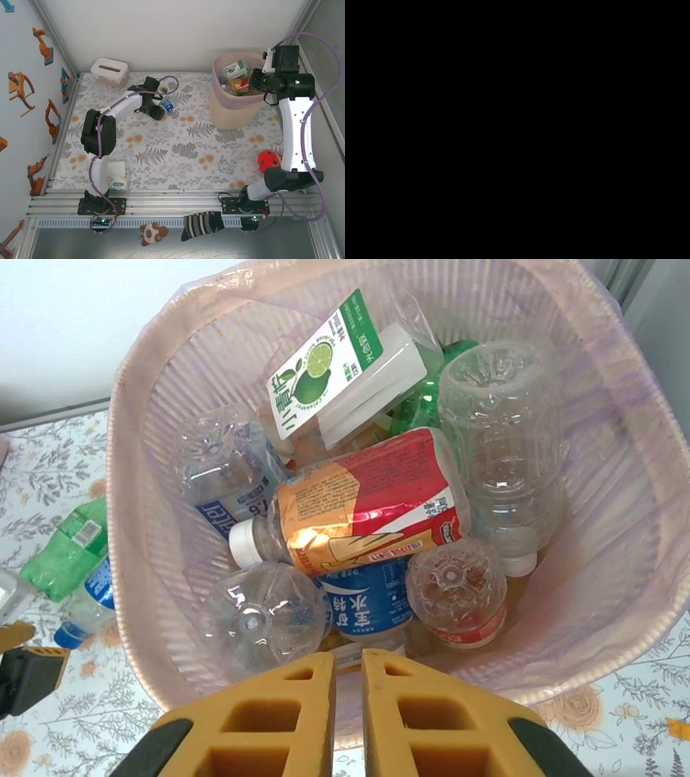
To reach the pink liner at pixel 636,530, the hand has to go right.
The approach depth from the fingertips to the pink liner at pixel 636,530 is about 8.7 centimeters.
